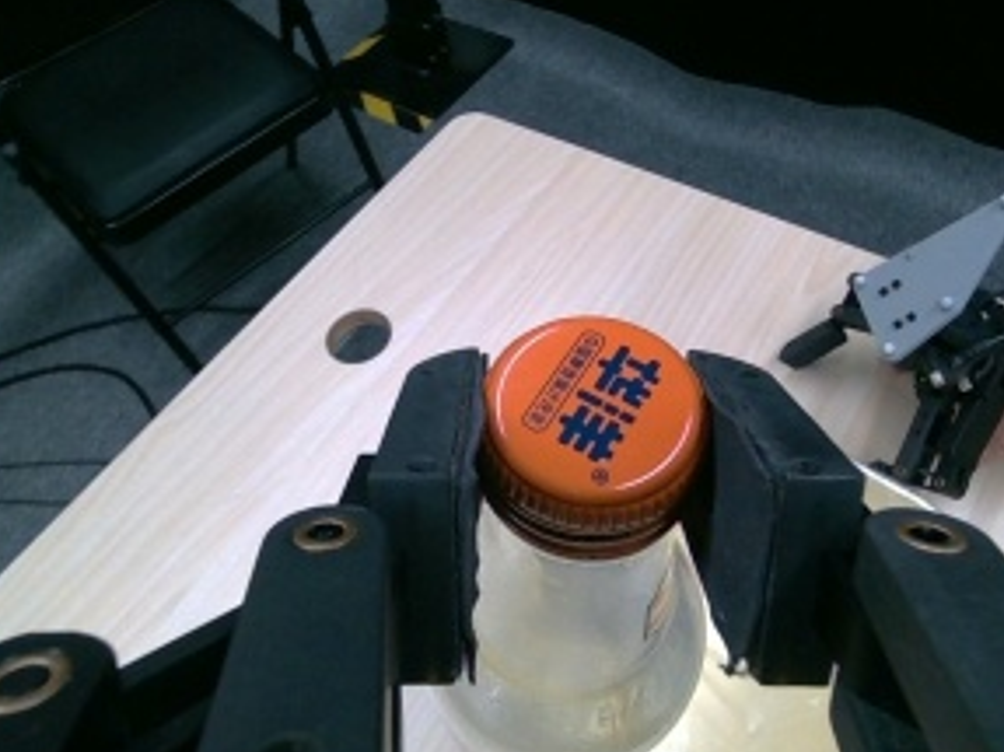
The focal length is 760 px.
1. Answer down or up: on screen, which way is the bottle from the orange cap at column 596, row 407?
down
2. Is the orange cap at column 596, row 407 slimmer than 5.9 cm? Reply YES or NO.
YES
